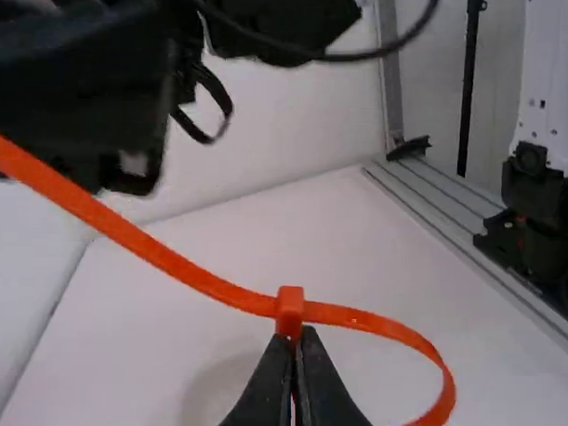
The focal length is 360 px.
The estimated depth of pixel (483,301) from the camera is 46 centimetres.
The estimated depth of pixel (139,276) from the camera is 70 centimetres.
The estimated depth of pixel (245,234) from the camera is 75 centimetres.
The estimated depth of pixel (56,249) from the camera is 75 centimetres.
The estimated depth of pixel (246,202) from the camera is 89 centimetres.
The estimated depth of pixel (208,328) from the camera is 53 centimetres.
